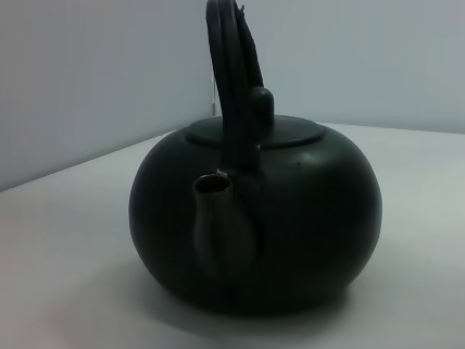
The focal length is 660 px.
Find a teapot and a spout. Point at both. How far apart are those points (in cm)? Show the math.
Teapot: at (256, 203), depth ≈ 30.0 cm
Spout: at (225, 237), depth ≈ 26.7 cm
Gap across the image ≈ 1.9 cm
Depth gap = 30.0 - 26.7 = 3.3 cm
Distance = √(gap across the image² + depth gap²) = √(1.9² + 3.3²) = 3.8 cm
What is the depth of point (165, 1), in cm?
72.0
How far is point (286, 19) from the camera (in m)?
0.781
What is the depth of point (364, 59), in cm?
75.8
